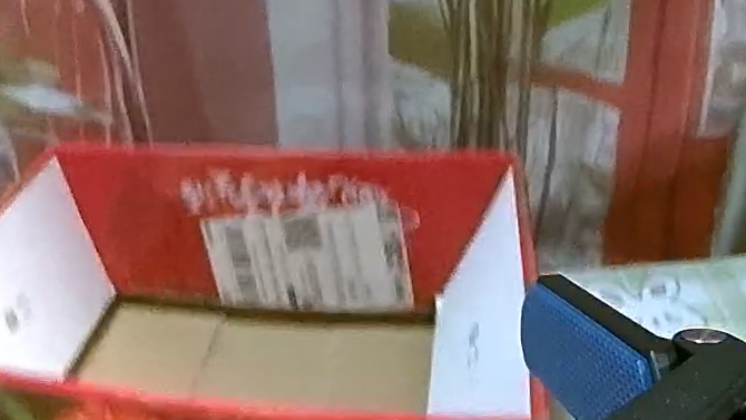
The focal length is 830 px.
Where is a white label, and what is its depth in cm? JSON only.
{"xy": [324, 255], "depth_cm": 51.9}
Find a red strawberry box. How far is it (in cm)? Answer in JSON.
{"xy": [207, 326], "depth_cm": 54.5}
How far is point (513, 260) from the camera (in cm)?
39.2
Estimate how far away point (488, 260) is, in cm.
44.7
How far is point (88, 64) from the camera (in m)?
0.677
